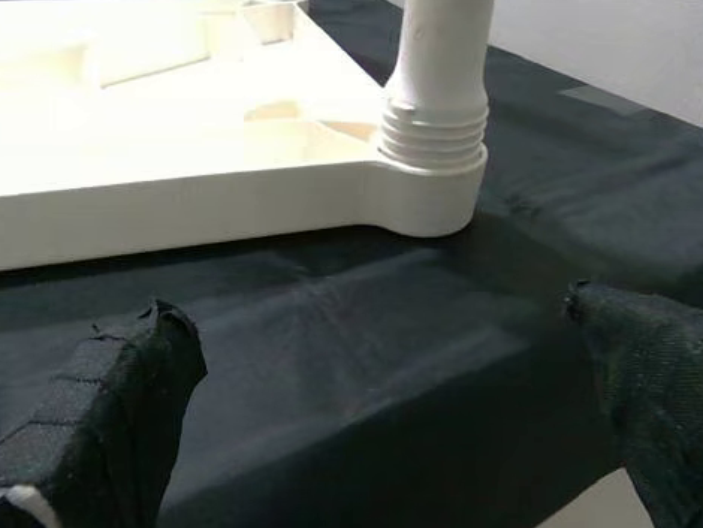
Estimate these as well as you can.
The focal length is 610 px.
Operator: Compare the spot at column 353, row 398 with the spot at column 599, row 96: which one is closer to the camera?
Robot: The spot at column 353, row 398 is closest.
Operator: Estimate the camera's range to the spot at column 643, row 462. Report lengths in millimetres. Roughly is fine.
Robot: Maybe 83 mm.
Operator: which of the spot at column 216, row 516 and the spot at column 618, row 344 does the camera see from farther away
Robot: It would be the spot at column 216, row 516.
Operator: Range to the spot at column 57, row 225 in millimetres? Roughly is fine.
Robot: I'd estimate 251 mm.
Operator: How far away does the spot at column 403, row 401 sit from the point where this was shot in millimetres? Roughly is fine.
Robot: I'd estimate 219 mm.
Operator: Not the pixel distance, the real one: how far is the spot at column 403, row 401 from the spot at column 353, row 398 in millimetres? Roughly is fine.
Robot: That's roughly 18 mm.
